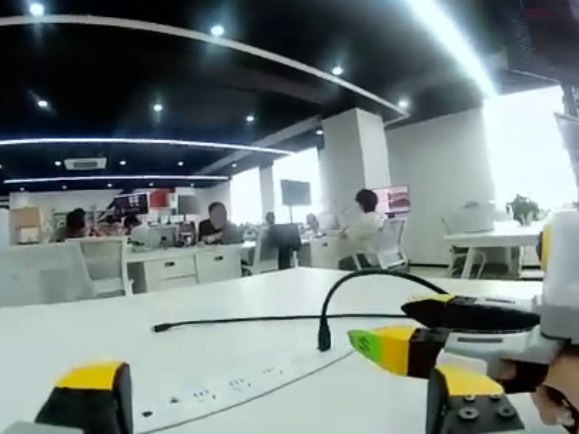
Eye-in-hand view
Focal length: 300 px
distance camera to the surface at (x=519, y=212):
239.2 centimeters
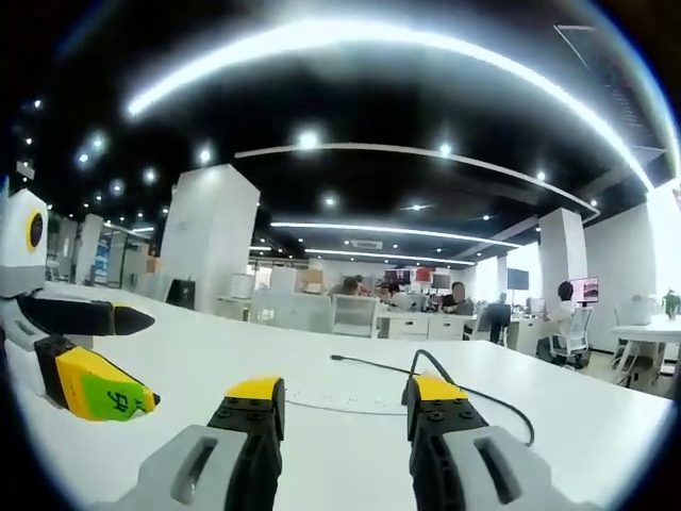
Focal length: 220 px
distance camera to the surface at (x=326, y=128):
238.3 centimeters
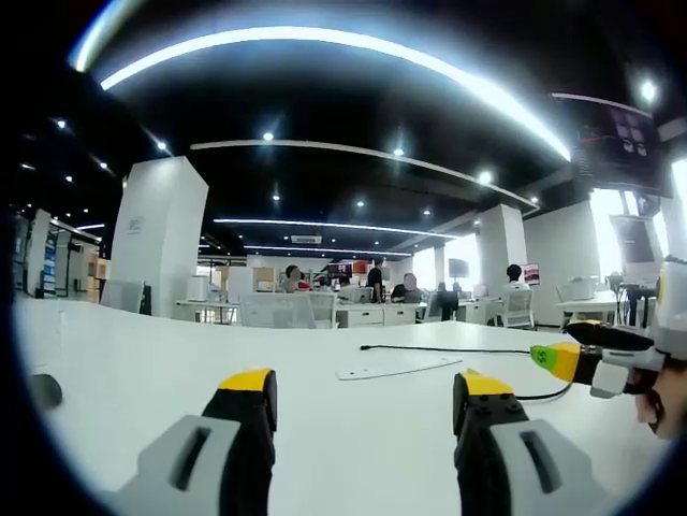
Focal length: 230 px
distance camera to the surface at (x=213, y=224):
481.4 centimeters
